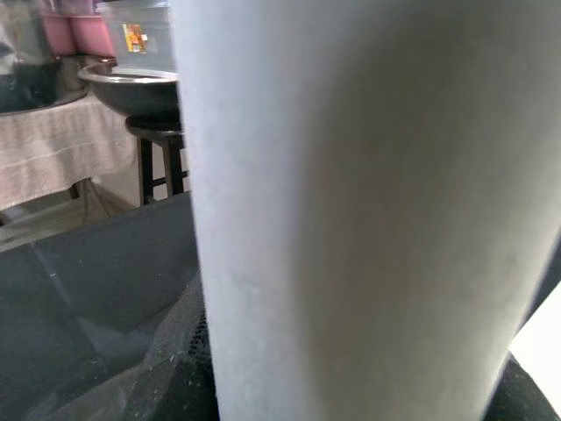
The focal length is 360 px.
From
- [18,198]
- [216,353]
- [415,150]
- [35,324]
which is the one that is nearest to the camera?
[415,150]

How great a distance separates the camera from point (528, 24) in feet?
0.130

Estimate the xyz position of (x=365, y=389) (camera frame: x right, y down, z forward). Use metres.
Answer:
(0.014, 0.030, 0.058)

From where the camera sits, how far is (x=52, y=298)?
0.819 ft

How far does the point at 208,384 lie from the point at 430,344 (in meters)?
0.039

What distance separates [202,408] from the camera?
6.2cm

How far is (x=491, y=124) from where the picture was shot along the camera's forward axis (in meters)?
0.043

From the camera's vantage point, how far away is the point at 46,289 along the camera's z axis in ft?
0.841

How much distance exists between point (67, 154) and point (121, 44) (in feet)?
0.800

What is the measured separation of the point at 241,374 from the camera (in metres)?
0.062

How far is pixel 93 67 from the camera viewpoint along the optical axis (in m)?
0.650

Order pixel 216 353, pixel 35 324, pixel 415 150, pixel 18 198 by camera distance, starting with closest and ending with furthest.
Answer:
pixel 415 150 < pixel 216 353 < pixel 35 324 < pixel 18 198

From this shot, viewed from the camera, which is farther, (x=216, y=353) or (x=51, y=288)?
(x=51, y=288)

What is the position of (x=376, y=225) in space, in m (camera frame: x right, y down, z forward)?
(0.013, 0.002, 0.047)

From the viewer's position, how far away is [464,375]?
0.060m

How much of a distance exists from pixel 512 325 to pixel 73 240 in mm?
328

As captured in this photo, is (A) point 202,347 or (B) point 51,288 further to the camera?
(B) point 51,288

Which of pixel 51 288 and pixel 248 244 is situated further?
pixel 51 288

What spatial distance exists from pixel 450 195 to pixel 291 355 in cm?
3.5

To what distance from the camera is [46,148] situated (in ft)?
2.173

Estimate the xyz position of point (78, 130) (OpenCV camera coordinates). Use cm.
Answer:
(-39.9, -15.5, 70.3)

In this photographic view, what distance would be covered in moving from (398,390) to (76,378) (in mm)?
208
